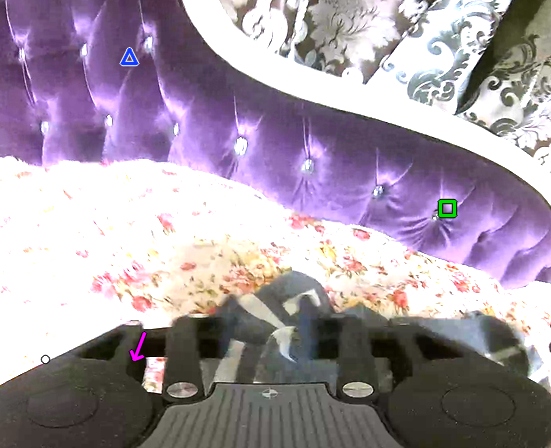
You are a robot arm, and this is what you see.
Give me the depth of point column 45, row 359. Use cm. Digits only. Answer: 12.6
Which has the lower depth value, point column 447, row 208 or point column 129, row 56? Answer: point column 129, row 56
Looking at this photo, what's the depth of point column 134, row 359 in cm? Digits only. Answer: 7.1
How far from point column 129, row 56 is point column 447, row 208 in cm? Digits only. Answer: 44.2
